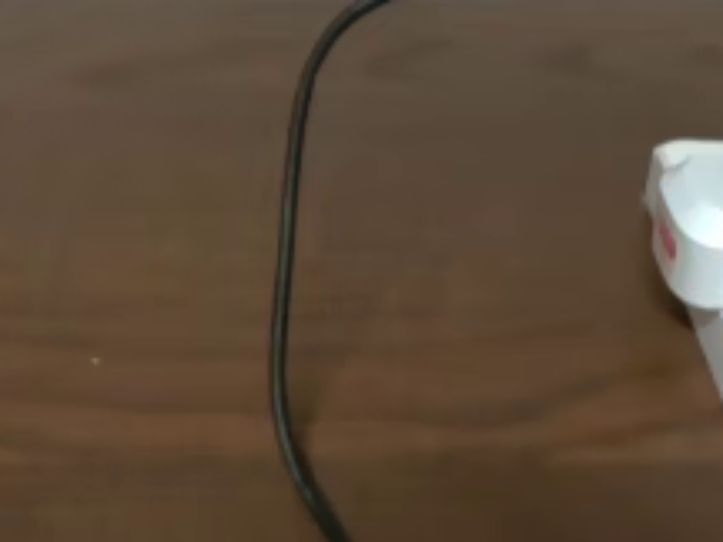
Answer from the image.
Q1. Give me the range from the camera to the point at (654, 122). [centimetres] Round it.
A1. ~47 cm.

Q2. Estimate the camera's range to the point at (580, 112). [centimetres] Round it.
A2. ~48 cm.

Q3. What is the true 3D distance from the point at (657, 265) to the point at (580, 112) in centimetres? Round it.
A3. ~11 cm.

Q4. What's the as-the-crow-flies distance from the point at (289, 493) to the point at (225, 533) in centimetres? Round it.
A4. ~2 cm.

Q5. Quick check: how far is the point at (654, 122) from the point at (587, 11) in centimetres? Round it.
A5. ~12 cm.

